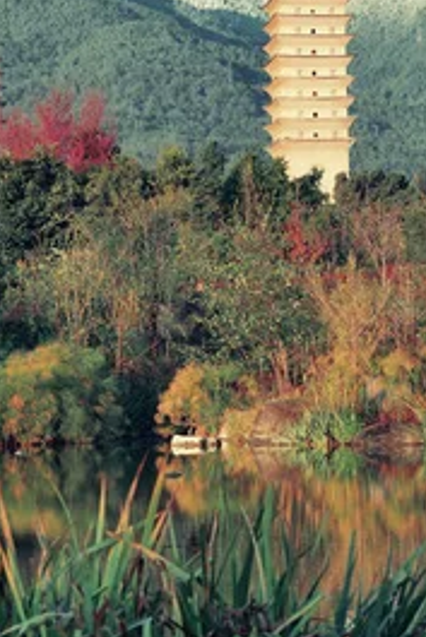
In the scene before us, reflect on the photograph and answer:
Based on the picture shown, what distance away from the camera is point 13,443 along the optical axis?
26.5m

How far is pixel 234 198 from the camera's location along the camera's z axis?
120 ft

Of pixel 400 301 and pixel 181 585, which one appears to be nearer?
pixel 181 585

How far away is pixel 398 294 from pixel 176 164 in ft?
31.8

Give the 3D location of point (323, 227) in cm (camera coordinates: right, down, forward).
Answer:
(186, -154, 3416)

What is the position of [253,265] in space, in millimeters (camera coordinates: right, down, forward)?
(569, -736, 28206)

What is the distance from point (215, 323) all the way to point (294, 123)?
74.7 ft

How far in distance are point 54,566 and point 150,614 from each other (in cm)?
48

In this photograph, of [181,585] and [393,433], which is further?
[393,433]

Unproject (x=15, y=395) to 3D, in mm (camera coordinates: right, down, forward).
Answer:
(-2559, 999, 26294)

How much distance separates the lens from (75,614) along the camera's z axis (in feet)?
19.5

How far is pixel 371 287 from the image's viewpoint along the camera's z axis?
90.8ft

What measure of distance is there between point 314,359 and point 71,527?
20534 millimetres

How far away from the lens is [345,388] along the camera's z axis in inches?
1001

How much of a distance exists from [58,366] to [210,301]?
284 centimetres

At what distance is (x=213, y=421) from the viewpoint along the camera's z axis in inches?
1041

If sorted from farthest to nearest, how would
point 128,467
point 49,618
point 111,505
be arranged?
1. point 128,467
2. point 111,505
3. point 49,618

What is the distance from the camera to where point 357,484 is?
20.8 meters

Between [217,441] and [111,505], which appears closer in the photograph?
[111,505]

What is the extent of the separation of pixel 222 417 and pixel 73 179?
32.7 ft

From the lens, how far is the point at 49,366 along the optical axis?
2639cm

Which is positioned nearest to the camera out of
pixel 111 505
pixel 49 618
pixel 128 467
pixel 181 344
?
pixel 49 618

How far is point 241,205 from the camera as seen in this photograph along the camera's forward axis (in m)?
35.9
